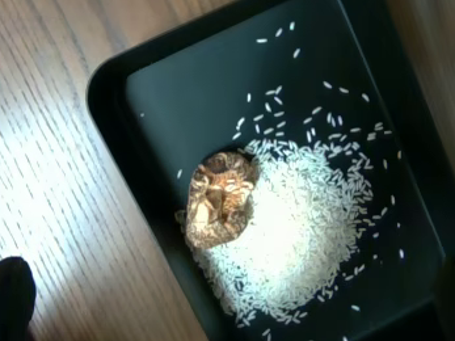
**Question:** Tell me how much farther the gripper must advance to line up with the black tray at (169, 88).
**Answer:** 0.196 meters

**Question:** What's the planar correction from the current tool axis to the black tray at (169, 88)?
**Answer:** left 0.043 meters and down 0.030 meters

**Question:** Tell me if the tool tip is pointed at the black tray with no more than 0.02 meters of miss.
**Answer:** no

